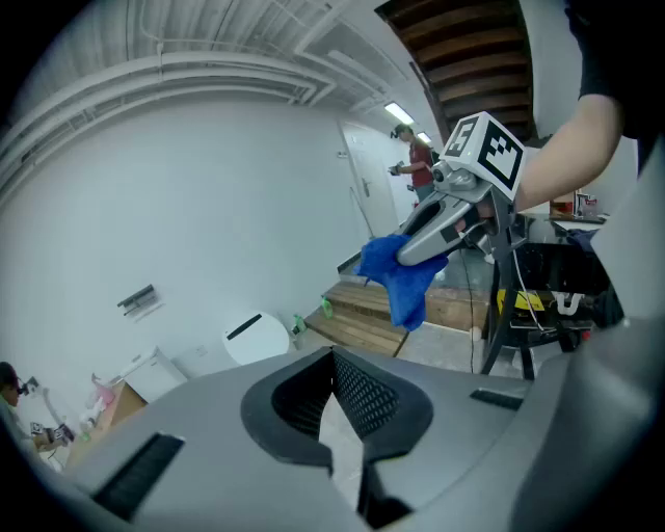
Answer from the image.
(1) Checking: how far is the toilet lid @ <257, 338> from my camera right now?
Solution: Around 94.9 centimetres.
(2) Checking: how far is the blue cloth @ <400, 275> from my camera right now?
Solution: Around 19.3 centimetres.
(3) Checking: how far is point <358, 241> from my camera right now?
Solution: Around 227.4 centimetres.
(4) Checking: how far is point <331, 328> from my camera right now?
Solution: Around 141.4 centimetres.
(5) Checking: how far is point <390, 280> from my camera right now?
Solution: Around 19.8 centimetres.
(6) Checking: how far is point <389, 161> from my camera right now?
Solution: Around 287.5 centimetres.
